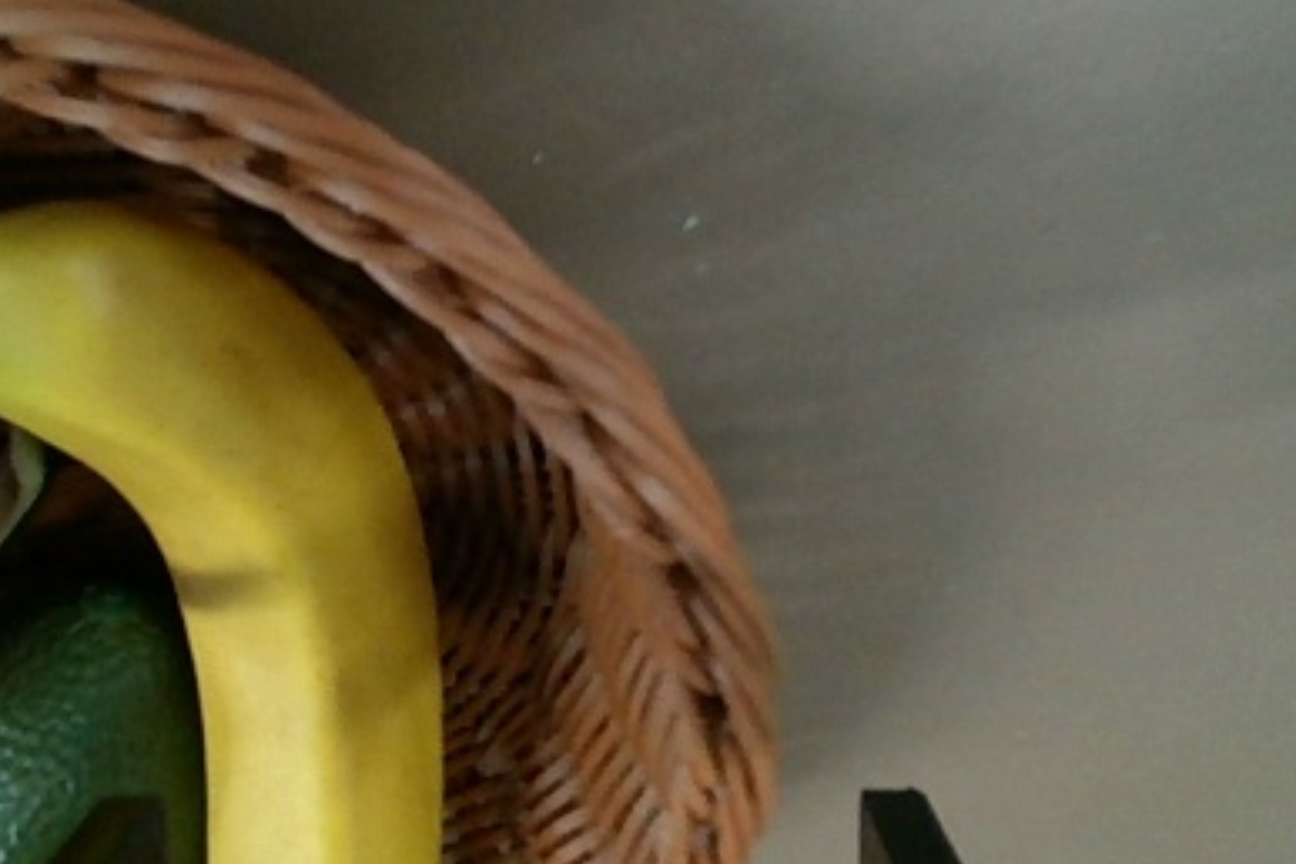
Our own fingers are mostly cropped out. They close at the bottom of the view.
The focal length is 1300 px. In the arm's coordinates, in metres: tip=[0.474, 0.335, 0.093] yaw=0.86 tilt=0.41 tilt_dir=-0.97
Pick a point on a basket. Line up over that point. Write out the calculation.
Basket: pixel (594, 520)
Going straight down, the gripper lands at: (594, 418)
Offset right in the picture ≈ 0.006 m
Offset up in the picture ≈ 0.025 m (measured parallel to the ground, though from here the point appears below the landing spot)
Picture right, in the arm's axes = (cos(yaw), sin(yaw)) = (cos(0.86), sin(0.86)) = (0.652, 0.758)
Picture up, in the arm's axes = (-sin(yaw), cos(yaw)) = (-0.758, 0.652)
Move = offset right * picture right + offset up * picture up = 0.006 * (0.652, 0.758) + 0.025 * (-0.758, 0.652) = (-0.015, 0.021) m
Target = tip + move = (0.474, 0.335) + (-0.015, 0.021) = (0.459, 0.356) m
Length of the move = sqrt((-0.015)^2 + 0.021^2) = 0.026 m
Already lined up (within 0.02 m)? 0.026 >= 0.02, so no
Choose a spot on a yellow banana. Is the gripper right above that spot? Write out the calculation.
Yellow banana: pixel (276, 621)
Going straight down, the gripper lands at: (594, 418)
Offset right in the picture ≈ -0.043 m
Offset up in the picture ≈ -0.002 m
Picture right, in the arm's axes = (cos(yaw), sin(yaw)) = (cos(0.86), sin(0.86)) = (0.652, 0.758)
Picture up, in the arm's axes = (-sin(yaw), cos(yaw)) = (-0.758, 0.652)
Move = offset right * picture right + offset up * picture up = -0.043 * (0.652, 0.758) + (-0.002) * (-0.758, 0.652) = (-0.027, -0.034) m
Target = tip + move = (0.474, 0.335) + (-0.027, -0.034) = (0.447, 0.301) m
Length of the move = sqrt((-0.027)^2 + (-0.034)^2) = 0.043 m
Lined up (within 0.02 m)? 0.043 >= 0.02, so no
